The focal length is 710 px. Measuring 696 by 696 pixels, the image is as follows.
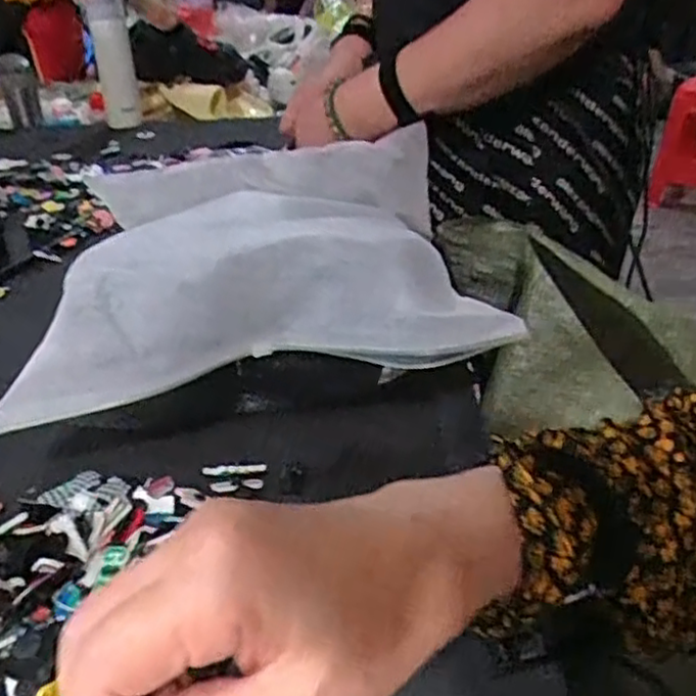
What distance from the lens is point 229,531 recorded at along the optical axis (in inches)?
7.17

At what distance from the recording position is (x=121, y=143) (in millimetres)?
1267

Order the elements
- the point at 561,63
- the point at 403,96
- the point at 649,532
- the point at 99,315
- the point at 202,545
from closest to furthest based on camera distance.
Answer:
the point at 202,545 → the point at 649,532 → the point at 99,315 → the point at 561,63 → the point at 403,96

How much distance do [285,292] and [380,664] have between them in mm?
267

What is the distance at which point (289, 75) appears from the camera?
205.3 centimetres

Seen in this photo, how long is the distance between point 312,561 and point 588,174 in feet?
2.224

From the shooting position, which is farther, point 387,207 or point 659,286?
point 659,286

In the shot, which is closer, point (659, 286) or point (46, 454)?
point (46, 454)

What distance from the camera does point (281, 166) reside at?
0.639m

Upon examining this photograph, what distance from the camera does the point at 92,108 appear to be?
5.375ft

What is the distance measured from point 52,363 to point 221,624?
0.264m

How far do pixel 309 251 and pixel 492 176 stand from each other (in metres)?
0.412

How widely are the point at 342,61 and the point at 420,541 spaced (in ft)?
2.465

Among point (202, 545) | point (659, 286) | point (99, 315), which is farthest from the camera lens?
point (659, 286)

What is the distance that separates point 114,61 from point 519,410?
3.656ft

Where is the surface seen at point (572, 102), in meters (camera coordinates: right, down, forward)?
(0.219, -0.239, 0.701)

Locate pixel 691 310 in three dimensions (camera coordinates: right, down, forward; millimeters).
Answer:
(1112, -123, 2336)

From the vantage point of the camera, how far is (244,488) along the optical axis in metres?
0.442

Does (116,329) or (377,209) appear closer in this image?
(116,329)

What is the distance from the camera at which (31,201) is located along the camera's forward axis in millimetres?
991

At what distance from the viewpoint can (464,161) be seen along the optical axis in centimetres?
78.2

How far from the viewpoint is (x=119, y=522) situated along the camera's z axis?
401mm

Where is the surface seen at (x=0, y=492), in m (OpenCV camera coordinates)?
(-0.225, 0.093, 0.459)
